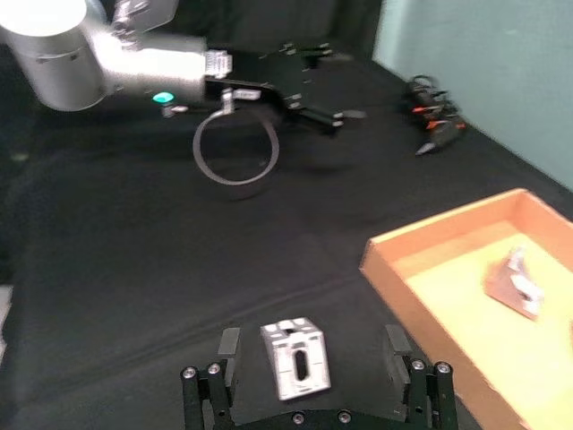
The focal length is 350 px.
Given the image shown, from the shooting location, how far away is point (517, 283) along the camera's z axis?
0.302 metres

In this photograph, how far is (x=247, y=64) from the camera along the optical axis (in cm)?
31.6

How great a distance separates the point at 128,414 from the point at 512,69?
897mm

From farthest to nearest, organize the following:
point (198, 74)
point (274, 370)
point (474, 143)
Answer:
point (474, 143)
point (198, 74)
point (274, 370)

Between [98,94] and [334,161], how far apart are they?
265 millimetres

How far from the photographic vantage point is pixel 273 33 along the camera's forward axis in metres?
0.798

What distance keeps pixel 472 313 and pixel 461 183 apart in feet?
0.641

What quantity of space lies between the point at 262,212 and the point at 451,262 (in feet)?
0.624

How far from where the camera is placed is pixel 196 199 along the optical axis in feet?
1.199

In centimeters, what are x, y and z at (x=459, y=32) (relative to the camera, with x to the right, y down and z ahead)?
(41.6, -43.8, 83.5)

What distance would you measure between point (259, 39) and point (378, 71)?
301 mm

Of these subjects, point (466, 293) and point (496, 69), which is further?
point (496, 69)

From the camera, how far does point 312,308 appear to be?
0.944ft

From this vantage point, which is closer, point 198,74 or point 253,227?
point 198,74

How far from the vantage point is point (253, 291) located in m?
0.294

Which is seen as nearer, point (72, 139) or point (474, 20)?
point (72, 139)

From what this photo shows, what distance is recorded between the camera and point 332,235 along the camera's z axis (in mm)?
349

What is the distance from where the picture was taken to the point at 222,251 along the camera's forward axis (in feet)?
1.053

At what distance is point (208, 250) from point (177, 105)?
145 millimetres

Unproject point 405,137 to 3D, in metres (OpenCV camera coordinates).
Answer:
(0.169, -0.111, 0.500)

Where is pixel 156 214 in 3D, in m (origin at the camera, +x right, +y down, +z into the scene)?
(-0.127, -0.001, 0.345)

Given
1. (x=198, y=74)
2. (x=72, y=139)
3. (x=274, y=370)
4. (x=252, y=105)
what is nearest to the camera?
(x=274, y=370)

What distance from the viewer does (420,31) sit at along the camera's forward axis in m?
0.940
